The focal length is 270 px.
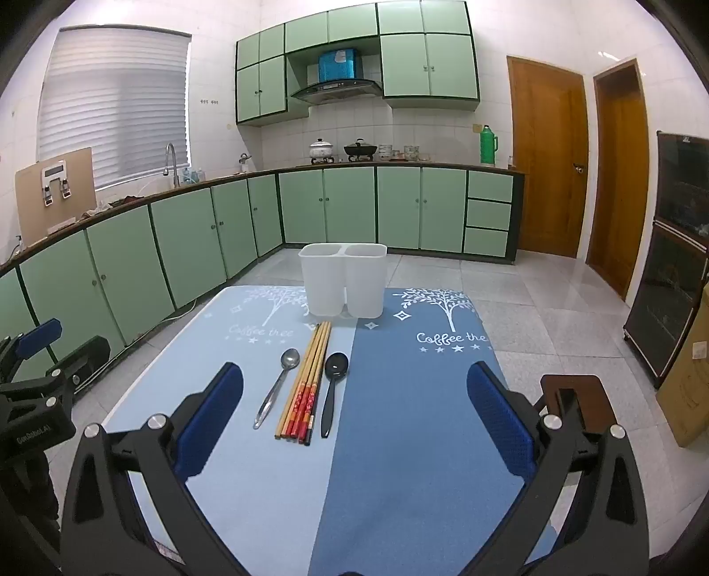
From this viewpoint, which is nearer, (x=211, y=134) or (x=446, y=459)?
(x=446, y=459)

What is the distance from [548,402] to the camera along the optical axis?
1.850ft

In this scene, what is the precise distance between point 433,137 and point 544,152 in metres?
1.140

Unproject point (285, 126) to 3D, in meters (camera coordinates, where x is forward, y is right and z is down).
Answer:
(2.580, -0.785, -1.822)

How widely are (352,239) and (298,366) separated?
2.074 meters

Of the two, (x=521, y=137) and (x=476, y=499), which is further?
(x=521, y=137)

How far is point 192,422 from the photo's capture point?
6.7 centimetres

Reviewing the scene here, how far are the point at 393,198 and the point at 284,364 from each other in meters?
1.964

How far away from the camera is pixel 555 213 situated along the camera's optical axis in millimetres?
2140

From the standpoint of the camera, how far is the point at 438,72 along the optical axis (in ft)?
5.164

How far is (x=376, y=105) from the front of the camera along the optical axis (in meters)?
2.233

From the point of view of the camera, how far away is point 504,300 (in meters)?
1.533

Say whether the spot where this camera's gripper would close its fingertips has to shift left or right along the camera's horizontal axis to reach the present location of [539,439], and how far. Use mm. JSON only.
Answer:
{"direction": "right", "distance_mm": 53}

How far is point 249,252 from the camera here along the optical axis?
82.09 inches

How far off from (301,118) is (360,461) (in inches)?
121.29

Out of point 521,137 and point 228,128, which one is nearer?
point 521,137

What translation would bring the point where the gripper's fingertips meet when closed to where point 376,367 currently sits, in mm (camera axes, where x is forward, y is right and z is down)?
(255, 29, 76)

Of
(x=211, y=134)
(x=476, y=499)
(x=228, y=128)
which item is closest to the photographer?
(x=476, y=499)

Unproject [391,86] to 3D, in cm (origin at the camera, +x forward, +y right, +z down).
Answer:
(174.4, 29.5, -165.6)

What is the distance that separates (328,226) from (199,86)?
6.311 feet

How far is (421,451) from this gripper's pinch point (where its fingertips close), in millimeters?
200

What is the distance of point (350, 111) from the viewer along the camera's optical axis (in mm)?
2333

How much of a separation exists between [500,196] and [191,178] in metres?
2.551

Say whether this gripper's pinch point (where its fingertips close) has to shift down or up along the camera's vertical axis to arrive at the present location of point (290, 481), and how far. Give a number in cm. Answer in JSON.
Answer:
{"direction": "down", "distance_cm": 16.1}

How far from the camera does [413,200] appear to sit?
6.777 ft

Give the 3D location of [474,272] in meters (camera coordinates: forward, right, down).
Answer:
(1.917, 0.900, -0.129)

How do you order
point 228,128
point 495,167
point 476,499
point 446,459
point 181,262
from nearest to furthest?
point 476,499 → point 446,459 → point 181,262 → point 495,167 → point 228,128
